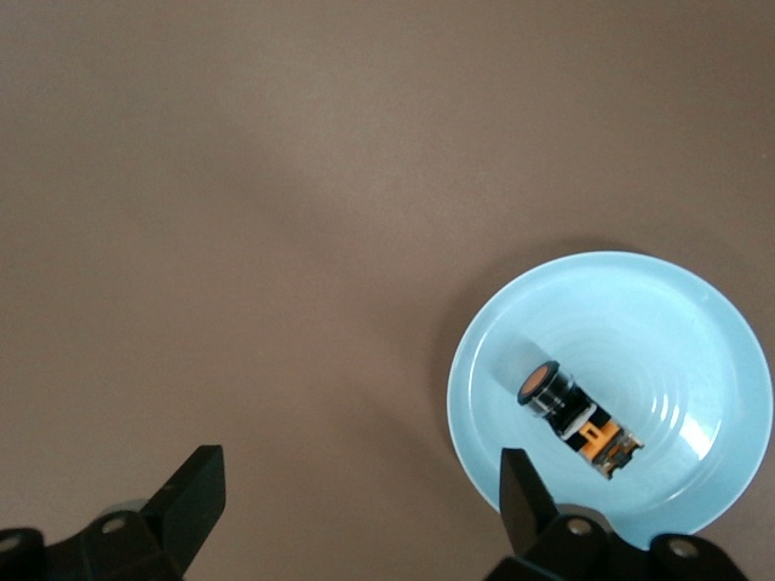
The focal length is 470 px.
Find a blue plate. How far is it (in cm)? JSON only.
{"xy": [679, 328], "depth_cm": 28.5}
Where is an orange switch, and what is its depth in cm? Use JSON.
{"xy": [580, 421], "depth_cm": 26.4}
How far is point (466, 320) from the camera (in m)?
0.310
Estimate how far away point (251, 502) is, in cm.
34.2
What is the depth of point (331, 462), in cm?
33.1
